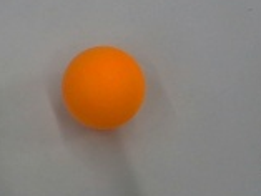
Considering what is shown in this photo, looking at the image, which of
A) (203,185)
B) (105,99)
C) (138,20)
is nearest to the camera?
(105,99)

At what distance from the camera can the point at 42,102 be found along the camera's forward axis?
18.8 cm

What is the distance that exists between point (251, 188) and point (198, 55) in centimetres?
7.5

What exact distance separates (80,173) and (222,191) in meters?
0.07

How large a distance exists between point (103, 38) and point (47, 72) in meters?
0.04

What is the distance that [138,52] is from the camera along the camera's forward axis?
206 mm

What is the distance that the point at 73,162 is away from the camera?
18.0cm

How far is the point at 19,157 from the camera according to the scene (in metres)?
0.18

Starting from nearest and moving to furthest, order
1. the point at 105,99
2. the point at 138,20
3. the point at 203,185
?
the point at 105,99 → the point at 203,185 → the point at 138,20

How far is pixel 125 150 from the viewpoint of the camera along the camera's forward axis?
0.610 feet

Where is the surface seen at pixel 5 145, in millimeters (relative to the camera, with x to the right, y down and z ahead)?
(-64, 24, 177)

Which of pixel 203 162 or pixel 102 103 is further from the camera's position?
pixel 203 162

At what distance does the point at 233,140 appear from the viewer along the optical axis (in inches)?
7.75

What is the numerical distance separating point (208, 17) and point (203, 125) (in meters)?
0.07

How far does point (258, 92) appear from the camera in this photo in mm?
209

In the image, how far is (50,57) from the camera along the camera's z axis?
197 mm

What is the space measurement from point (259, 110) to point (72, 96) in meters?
0.10

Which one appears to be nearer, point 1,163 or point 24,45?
point 1,163

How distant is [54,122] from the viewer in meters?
0.18

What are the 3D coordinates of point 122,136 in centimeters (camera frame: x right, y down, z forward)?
(-0.5, 2.0, 18.8)

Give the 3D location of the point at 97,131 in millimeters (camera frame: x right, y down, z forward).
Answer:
(-18, 18, 187)
